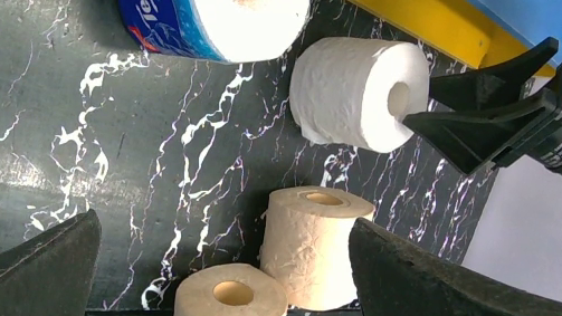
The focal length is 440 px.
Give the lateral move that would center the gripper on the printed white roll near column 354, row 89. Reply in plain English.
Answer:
The left/right displacement of the printed white roll near column 354, row 89 relative to the tool tip is 4.7 in right.
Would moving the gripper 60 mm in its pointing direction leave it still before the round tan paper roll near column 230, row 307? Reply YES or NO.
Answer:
YES
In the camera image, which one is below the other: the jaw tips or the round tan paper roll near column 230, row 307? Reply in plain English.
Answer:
The round tan paper roll near column 230, row 307 appears below the jaw tips in the camera image.
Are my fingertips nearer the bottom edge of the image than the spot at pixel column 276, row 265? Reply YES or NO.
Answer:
NO.
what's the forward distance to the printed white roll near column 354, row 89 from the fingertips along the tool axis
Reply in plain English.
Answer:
For the fingertips to be even with the printed white roll near column 354, row 89, the arm must advance 9.3 in.
